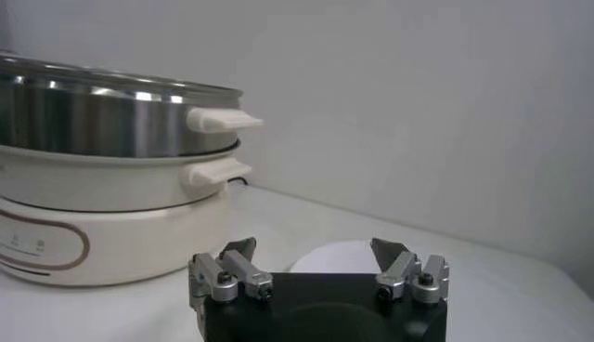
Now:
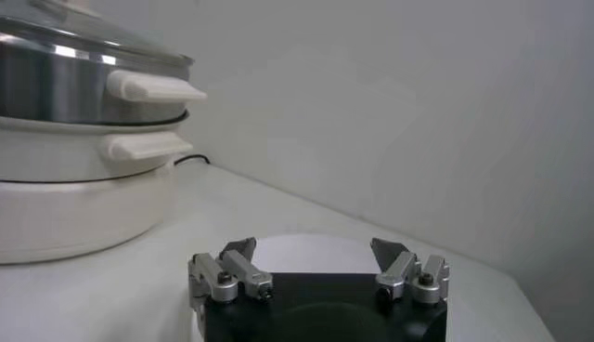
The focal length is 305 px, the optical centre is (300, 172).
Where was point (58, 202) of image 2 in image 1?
[149, 227]
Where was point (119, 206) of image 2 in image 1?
[194, 228]
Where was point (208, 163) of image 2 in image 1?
[246, 184]
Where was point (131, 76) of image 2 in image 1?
[205, 112]
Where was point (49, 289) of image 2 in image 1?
[147, 305]
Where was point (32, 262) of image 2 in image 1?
[126, 283]
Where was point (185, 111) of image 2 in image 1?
[237, 139]
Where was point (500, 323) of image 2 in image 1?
[558, 312]
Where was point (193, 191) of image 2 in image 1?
[241, 211]
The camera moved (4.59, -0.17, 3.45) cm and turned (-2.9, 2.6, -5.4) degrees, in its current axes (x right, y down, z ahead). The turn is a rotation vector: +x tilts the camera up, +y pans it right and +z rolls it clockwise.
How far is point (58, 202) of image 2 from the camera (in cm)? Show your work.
Match in image 1: (149, 227)
Lens distortion: small
Without the rotation = (149, 227) rotated by (2.9, -2.6, 5.4) degrees = (129, 197)
Disparity in x = 129 − 58 = 71 px
Pixels from centre = 129 − 300 = -171 px
Depth = (focal length × move right − pixels from centre × move ahead) ÷ disparity = (305 × 4.59 − (-171) × 3.45) ÷ 71 = (1399.95 − (-589.95)) ÷ 71 = 1989.9 ÷ 71 = 28.0 cm
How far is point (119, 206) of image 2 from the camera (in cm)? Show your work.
Match in image 1: (194, 228)
Lens distortion: small
Without the rotation = (194, 228) rotated by (2.9, -2.6, 5.4) degrees = (175, 202)
Disparity in x = 175 − 119 = 56 px
Pixels from centre = 175 − 300 = -125 px
Depth = (focal length × move right − pixels from centre × move ahead) ÷ disparity = (305 × 4.59 − (-125) × 3.45) ÷ 56 = (1399.95 − (-431.25)) ÷ 56 = 1831.2 ÷ 56 = 32.7 cm
